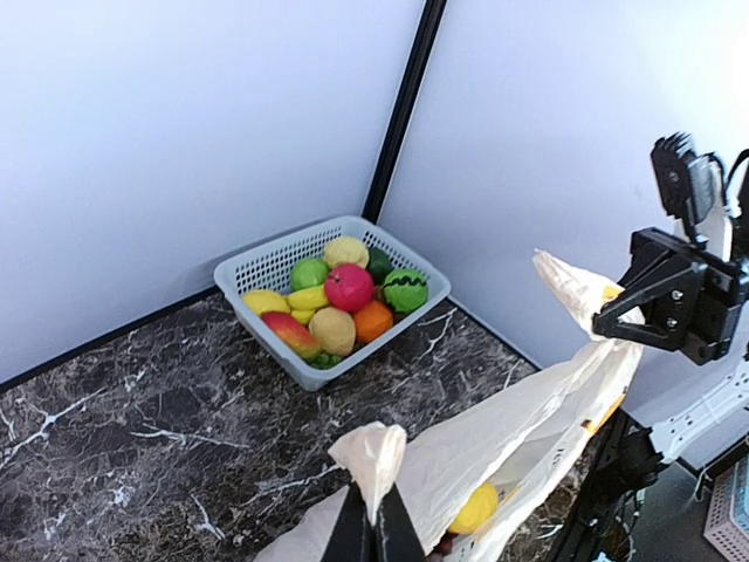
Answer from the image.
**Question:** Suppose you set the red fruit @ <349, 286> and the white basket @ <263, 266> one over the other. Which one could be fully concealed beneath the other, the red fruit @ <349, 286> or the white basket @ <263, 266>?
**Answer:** the red fruit

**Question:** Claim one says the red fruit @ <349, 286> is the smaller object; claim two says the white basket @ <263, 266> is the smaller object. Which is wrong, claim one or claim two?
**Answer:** claim two

